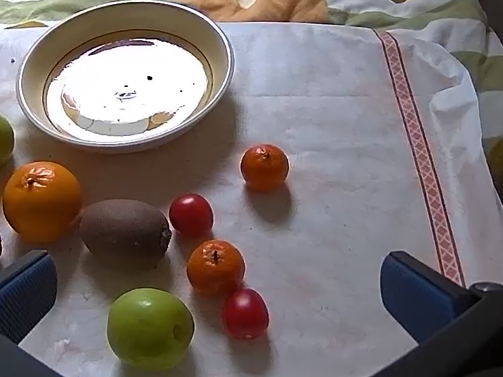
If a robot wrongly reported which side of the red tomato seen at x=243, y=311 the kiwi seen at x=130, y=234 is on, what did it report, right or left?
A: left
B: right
B
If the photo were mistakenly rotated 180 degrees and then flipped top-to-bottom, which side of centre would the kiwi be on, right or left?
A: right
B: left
A
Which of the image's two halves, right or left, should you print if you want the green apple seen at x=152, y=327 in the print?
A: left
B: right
A
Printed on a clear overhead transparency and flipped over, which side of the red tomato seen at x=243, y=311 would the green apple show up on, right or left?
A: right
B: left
A
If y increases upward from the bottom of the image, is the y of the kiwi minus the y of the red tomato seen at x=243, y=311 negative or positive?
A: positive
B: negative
A
